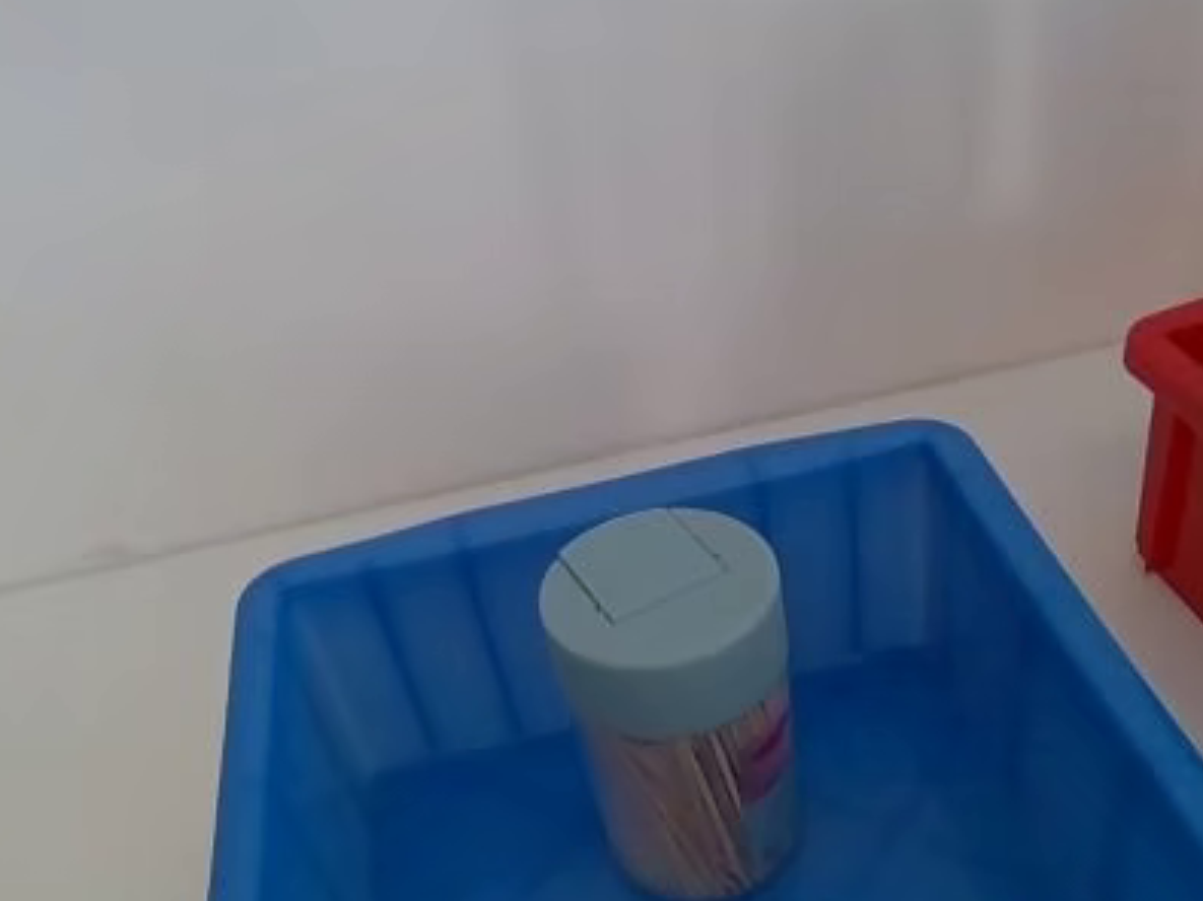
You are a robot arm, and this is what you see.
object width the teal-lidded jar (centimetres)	4
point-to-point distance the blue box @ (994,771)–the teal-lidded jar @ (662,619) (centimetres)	10
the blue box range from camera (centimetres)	29
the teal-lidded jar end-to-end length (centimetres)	9
